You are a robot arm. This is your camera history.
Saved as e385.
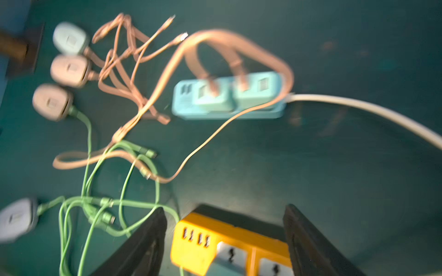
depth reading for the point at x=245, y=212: 21.1 centimetres
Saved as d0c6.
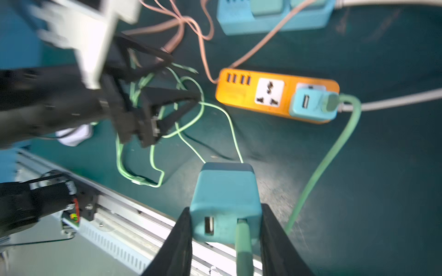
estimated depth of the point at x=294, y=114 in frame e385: 21.5 centimetres
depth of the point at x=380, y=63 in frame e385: 19.6 centimetres
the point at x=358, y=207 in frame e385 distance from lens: 17.8 centimetres
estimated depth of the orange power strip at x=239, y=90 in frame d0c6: 23.0 centimetres
